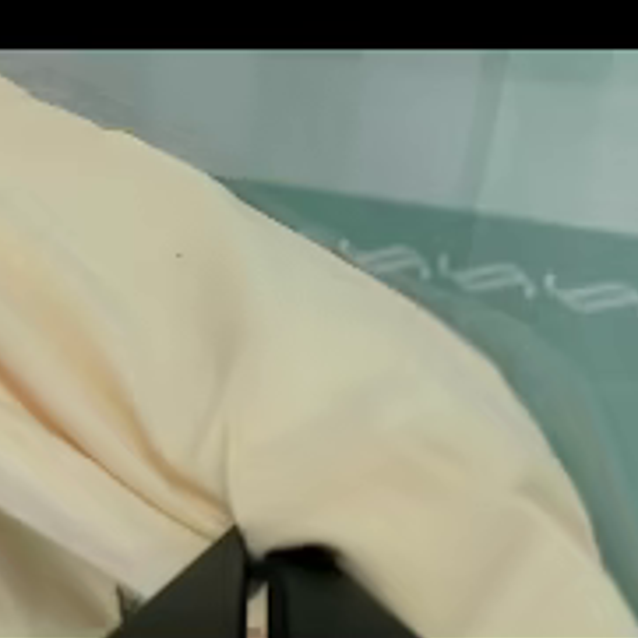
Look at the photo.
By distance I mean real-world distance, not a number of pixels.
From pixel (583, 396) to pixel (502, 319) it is 1.5 in.
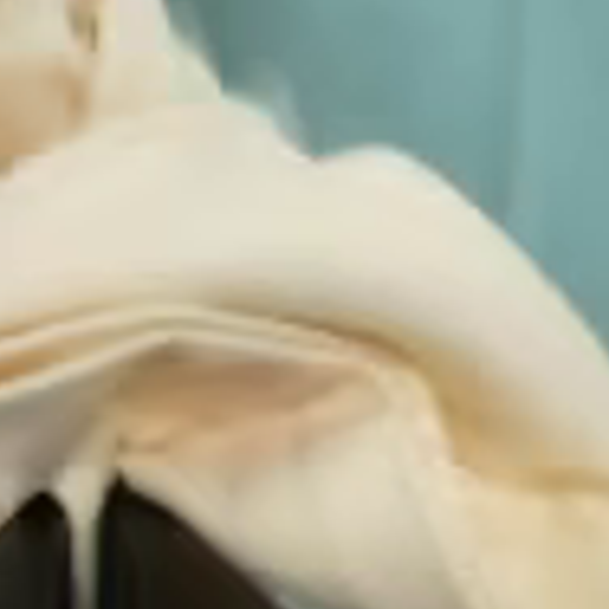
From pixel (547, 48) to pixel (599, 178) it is 1.0 in.
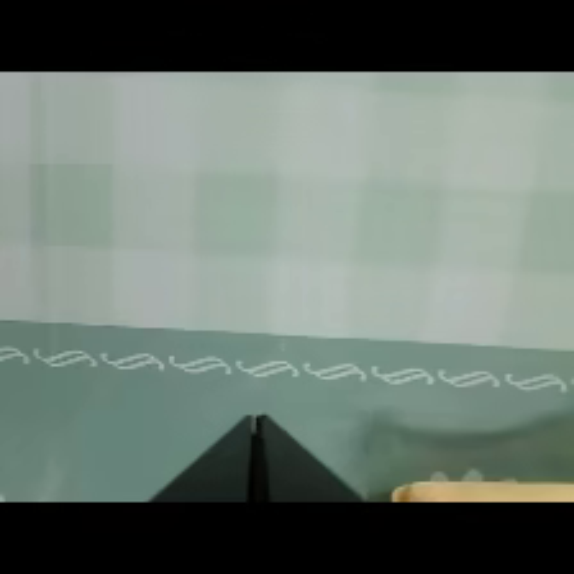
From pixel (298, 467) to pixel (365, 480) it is 8.1 in.
